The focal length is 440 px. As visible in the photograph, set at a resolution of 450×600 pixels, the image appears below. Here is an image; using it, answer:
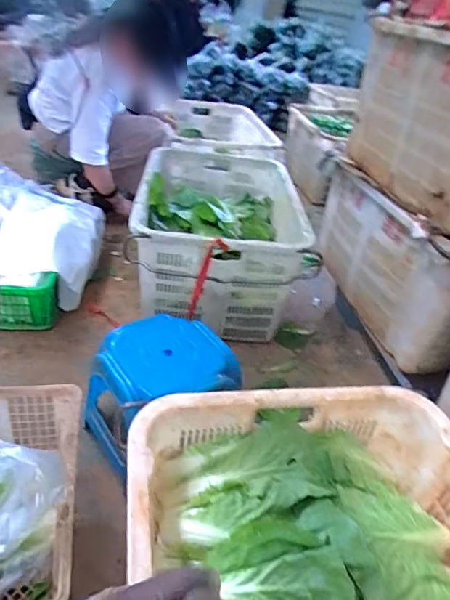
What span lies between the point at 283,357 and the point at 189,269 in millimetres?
383

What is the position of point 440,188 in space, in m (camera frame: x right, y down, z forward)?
(0.458, -0.237, 0.932)

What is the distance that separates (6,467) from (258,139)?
5.362ft

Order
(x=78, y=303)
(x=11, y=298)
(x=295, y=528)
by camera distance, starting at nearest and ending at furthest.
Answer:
1. (x=295, y=528)
2. (x=11, y=298)
3. (x=78, y=303)

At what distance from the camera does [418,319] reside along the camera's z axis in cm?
102.1

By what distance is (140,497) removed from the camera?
0.54 m

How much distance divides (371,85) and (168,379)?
3.032 ft

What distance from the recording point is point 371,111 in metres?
1.22

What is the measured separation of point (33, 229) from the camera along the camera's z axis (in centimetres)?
139.8

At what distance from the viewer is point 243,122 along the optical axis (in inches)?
71.82

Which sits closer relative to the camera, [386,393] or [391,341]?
[386,393]

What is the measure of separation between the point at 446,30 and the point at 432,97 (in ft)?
0.44

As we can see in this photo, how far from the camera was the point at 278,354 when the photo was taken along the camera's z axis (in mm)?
1265

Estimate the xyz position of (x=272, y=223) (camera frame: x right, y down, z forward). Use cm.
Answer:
(16.1, -25.9, 148.3)

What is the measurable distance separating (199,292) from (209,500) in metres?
0.65

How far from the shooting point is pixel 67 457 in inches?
25.34

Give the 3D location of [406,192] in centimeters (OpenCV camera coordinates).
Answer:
(42.9, -25.3, 103.5)

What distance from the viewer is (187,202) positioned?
137.6cm

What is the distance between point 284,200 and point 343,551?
113.4 cm

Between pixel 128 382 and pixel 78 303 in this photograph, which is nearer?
pixel 128 382

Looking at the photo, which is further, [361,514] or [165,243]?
[165,243]

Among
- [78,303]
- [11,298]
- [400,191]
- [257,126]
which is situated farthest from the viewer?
[257,126]

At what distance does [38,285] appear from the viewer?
3.944 feet
